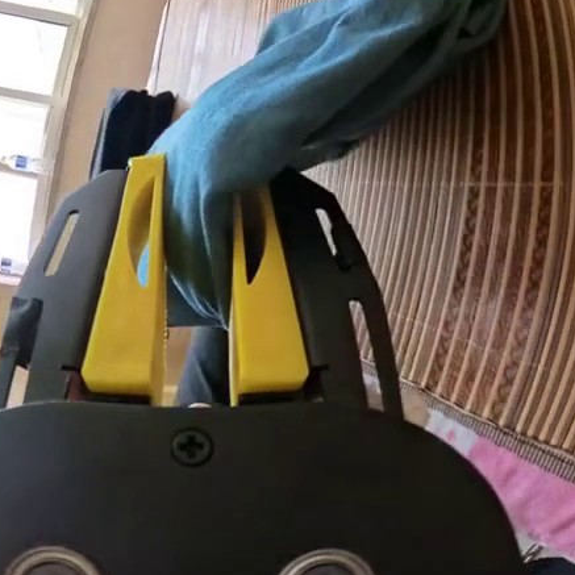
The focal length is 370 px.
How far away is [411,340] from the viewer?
0.284 meters

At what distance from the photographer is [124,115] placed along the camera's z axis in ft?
2.635

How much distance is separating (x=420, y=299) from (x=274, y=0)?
45.9 centimetres

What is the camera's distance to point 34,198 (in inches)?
58.22

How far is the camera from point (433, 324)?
26.8 centimetres

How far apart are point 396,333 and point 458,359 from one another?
5.6 cm

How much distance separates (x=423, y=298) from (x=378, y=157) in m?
0.122

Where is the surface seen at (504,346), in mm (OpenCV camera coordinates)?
(136, 44, 223)

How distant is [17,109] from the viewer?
1328mm

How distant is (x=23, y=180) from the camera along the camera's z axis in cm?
142.9

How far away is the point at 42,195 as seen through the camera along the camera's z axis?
4.667 ft

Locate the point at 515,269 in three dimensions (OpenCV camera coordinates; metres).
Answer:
(0.142, -0.002, 0.218)

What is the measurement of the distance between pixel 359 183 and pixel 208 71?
1.717ft

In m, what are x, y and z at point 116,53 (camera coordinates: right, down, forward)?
(-0.759, -1.042, 1.317)

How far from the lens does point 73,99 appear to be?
1.297 m

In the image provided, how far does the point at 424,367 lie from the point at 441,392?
2.3 centimetres

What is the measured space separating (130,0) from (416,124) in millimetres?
1752

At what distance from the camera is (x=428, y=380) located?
27.0cm
